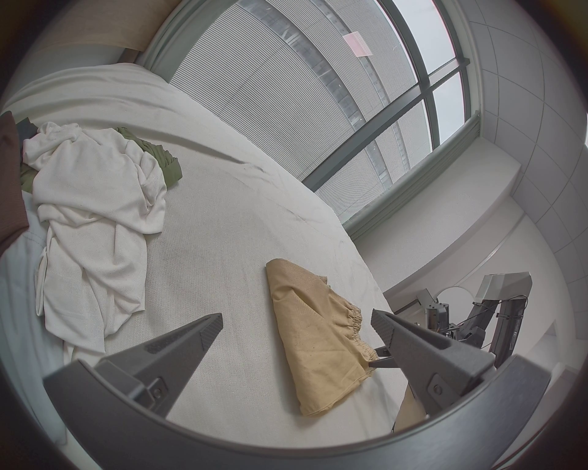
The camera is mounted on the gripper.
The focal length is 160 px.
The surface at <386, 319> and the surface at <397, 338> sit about 1.4 centimetres from each other.
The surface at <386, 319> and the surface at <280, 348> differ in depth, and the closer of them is the surface at <386, 319>.
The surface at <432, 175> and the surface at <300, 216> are 202.3 centimetres apart.
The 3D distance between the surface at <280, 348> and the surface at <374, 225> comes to 199.1 centimetres.
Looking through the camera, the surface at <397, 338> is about 6.4 centimetres away.
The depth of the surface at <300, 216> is 63.7 centimetres.
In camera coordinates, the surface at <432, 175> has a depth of 150.5 centimetres.
